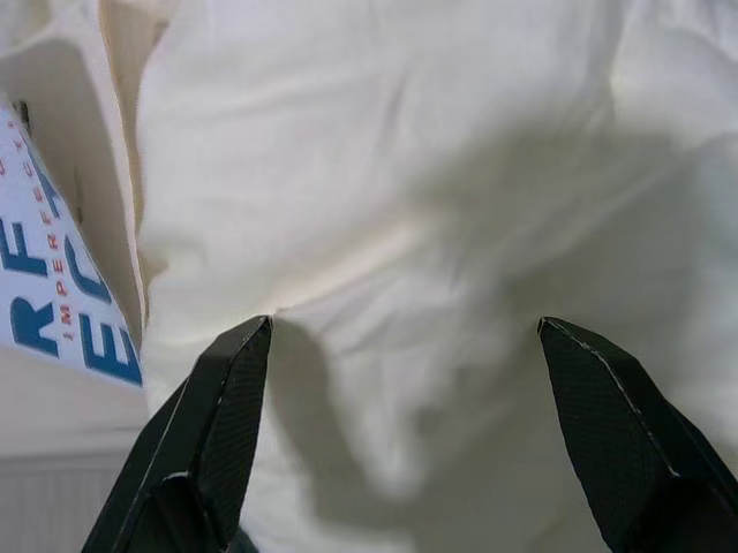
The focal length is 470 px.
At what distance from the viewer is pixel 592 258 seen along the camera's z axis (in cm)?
10.4

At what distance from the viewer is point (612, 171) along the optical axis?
0.338 ft

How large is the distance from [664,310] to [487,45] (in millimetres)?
72

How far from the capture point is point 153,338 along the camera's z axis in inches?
4.92

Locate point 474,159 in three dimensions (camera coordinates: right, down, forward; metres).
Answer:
(0.024, -0.025, 0.102)

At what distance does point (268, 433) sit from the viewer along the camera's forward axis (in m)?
0.12

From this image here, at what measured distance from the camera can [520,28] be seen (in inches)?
3.78

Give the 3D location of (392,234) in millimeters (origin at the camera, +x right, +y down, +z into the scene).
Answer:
(6, -9, 107)

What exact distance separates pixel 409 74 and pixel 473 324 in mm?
57

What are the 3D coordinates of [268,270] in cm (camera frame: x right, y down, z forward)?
(-2.5, 0.0, 11.6)

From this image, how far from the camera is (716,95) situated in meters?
0.10

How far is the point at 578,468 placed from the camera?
9.2 centimetres

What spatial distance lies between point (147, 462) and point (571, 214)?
0.10 meters

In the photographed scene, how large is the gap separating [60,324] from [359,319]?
0.444 ft

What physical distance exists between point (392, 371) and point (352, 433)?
20mm

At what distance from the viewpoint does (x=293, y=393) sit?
0.12 meters

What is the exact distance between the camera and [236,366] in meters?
0.09
